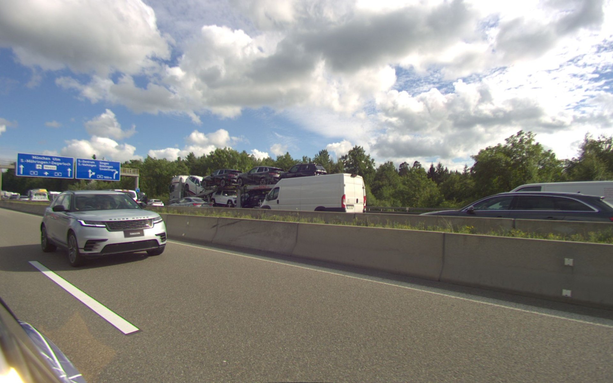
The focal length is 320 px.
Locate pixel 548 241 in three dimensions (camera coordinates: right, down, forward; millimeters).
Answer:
(3564, 716, 4604)

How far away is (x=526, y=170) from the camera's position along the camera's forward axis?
2968cm

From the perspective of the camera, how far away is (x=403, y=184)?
42626 millimetres

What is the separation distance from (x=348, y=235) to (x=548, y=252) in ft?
11.2

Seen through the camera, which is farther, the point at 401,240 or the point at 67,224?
the point at 67,224

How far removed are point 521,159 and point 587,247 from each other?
29681mm

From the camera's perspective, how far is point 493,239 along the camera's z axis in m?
5.05

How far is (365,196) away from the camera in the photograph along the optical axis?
16.0 m

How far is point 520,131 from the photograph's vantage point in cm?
3033

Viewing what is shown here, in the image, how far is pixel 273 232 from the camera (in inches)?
332

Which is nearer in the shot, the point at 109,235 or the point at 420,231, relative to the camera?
the point at 420,231

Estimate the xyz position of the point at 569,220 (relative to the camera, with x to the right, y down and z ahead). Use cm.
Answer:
(457, 49, 543)

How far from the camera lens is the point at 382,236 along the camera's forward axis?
20.8 ft

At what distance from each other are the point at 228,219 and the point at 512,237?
738cm

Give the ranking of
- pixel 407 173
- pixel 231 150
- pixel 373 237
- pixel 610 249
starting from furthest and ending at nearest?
pixel 231 150 → pixel 407 173 → pixel 373 237 → pixel 610 249

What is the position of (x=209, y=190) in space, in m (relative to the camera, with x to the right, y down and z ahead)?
(-8.70, 0.03, 30.02)

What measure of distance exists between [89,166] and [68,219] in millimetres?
72528

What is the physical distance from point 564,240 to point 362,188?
11486mm

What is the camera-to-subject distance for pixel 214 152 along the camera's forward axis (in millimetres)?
64686

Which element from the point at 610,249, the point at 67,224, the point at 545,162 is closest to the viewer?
the point at 610,249

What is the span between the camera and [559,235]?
5.34 meters

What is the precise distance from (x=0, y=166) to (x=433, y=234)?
7860 centimetres

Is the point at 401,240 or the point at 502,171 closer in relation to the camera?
the point at 401,240
